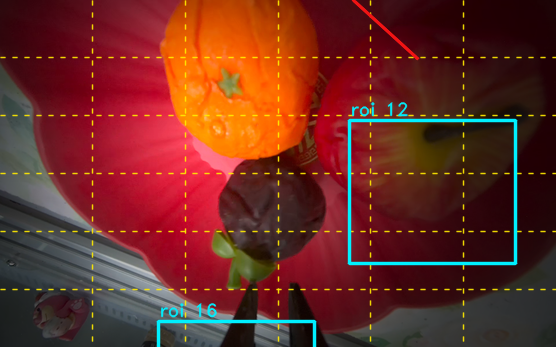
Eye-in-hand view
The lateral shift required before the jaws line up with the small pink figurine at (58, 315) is 261 mm left.
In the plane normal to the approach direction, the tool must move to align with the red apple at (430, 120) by 47 mm right and 77 mm up.
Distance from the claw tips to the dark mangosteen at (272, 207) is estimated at 40 mm.
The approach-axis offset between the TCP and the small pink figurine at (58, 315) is 86 mm.
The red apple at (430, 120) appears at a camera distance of 57 mm.
